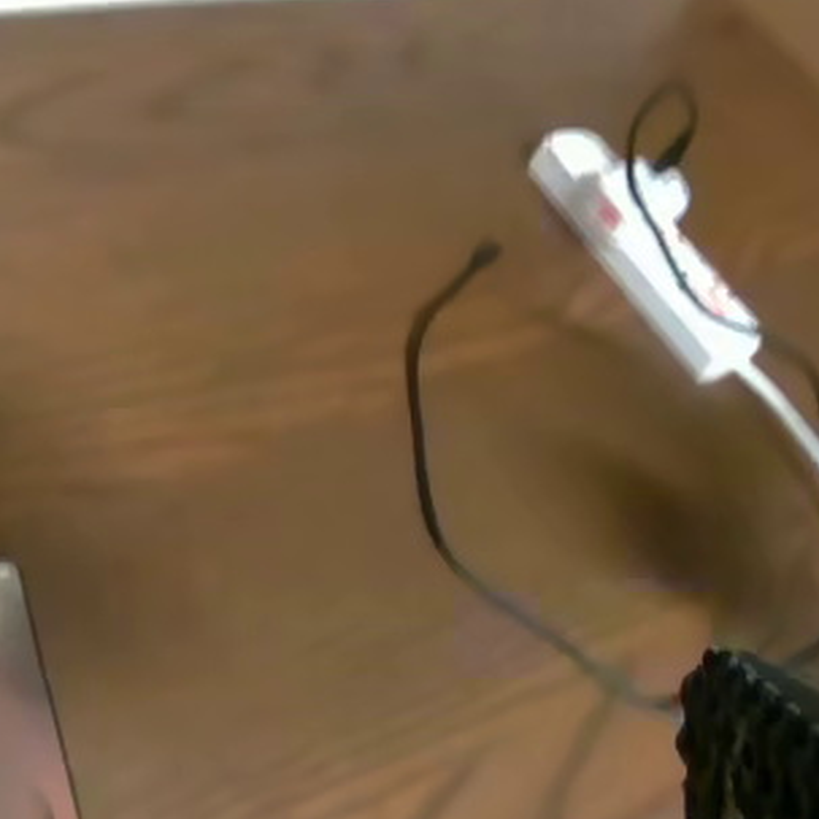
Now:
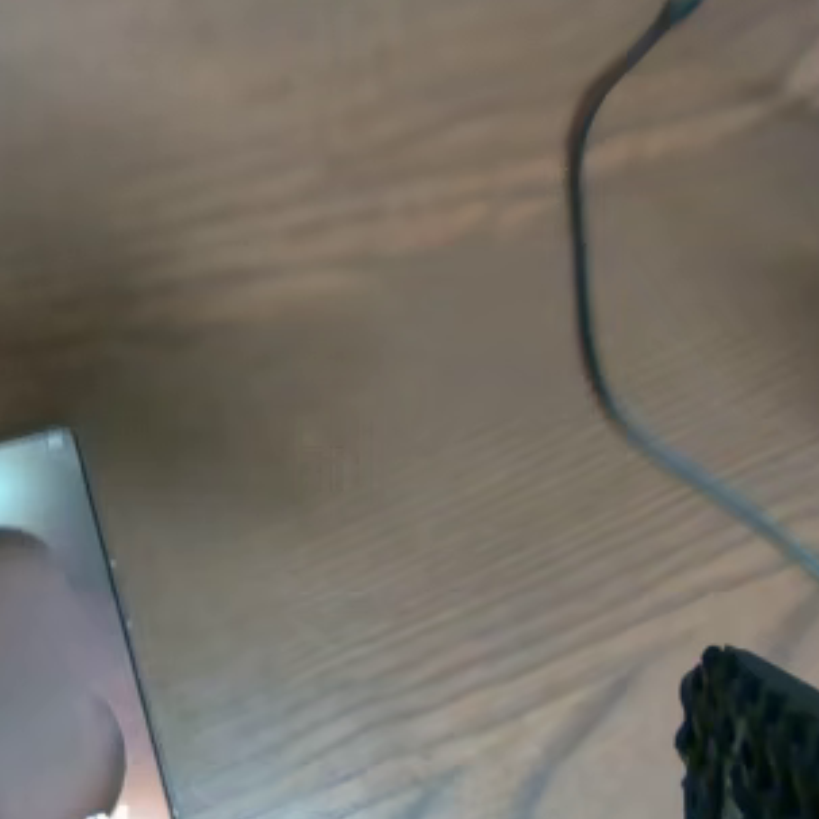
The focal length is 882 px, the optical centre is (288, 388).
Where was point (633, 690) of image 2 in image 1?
[473, 778]
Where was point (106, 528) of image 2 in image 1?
[41, 647]
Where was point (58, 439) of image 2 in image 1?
[5, 570]
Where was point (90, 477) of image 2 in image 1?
[31, 603]
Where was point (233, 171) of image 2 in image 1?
[148, 364]
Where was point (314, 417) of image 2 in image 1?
[212, 558]
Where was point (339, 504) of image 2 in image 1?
[232, 627]
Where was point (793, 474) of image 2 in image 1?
[584, 604]
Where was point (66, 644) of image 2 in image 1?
[4, 745]
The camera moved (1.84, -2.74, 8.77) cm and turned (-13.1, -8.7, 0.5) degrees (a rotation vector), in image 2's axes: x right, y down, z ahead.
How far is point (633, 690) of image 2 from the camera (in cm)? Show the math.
Same point in image 1: (473, 778)
Lens distortion: small
With the camera's turn undone = (473, 778) rotated by (13.1, 8.7, -0.5) degrees = (603, 564)
Disparity in y = 564 - 690 = -126 px
Pixels from centre = 564 - 388 = 176 px
Depth = (focal length * move down - pixels from centre * move ahead) / disparity = (882 * (-2.74) - 176 * 8.77) / (-126) = (-2416.68 - 1543.52) / (-126) = -3960.2 / (-126) = 31.4 cm
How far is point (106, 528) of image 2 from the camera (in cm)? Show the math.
Same point in image 1: (41, 647)
Lens distortion: small
With the camera's turn undone = (41, 647) rotated by (13.1, 8.7, -0.5) degrees = (189, 435)
Disparity in y = 435 - 528 = -93 px
Pixels from centre = 435 - 388 = 47 px
Depth = (focal length * move down - pixels from centre * move ahead) / disparity = (882 * (-2.74) - 47 * 8.77) / (-93) = (-2416.68 - 412.19) / (-93) = -2828.87 / (-93) = 30.4 cm
